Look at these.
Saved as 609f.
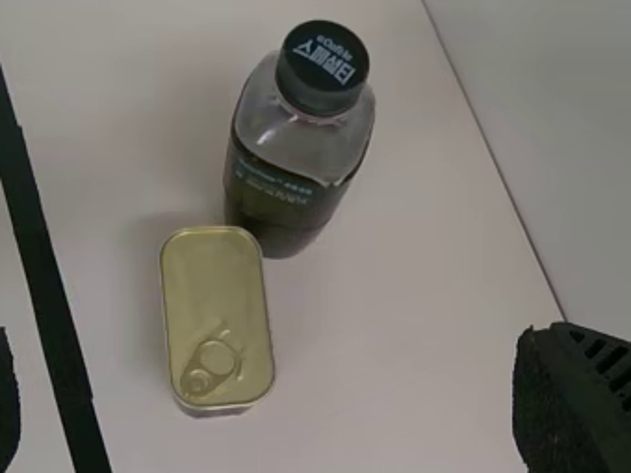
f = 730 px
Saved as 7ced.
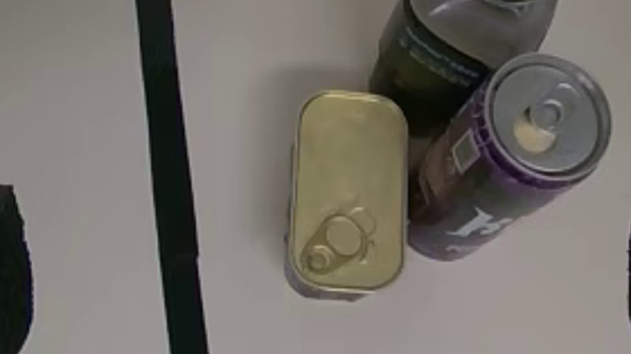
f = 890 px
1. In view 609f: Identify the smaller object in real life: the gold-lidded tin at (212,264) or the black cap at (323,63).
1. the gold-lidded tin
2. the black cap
2
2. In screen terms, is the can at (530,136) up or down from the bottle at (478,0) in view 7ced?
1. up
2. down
2
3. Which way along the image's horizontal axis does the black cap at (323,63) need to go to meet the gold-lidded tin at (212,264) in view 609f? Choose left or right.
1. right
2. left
2
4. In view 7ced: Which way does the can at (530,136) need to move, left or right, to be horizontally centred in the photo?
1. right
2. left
2
